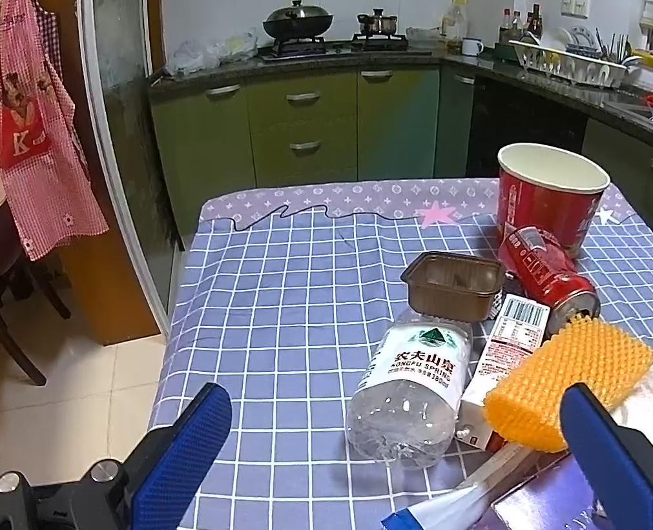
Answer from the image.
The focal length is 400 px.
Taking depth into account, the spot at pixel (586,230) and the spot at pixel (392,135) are 148.0 centimeters apart.
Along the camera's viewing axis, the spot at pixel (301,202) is 51.2 centimeters out.
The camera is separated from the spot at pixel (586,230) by 36.5 centimeters.
